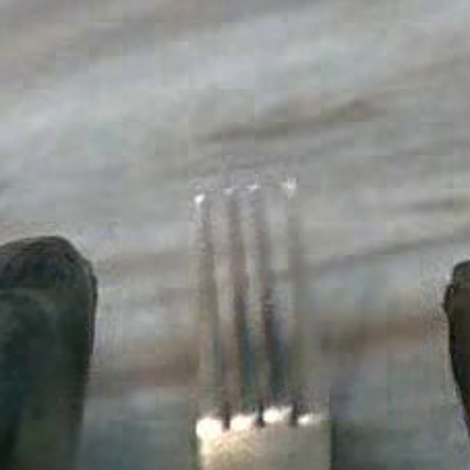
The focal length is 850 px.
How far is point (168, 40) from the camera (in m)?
0.259
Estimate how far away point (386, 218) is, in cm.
17.4
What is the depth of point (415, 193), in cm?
17.7
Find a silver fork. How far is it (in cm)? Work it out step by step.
Pixel: (263, 431)
Endpoints: (199, 466), (330, 466)
Size in the image = 330 - 199 = 131 px
Actual size ~ 2.2 cm
Distance = focal length * actual size / size in the image = 850 * 2.2 / 131 = 14.3 cm
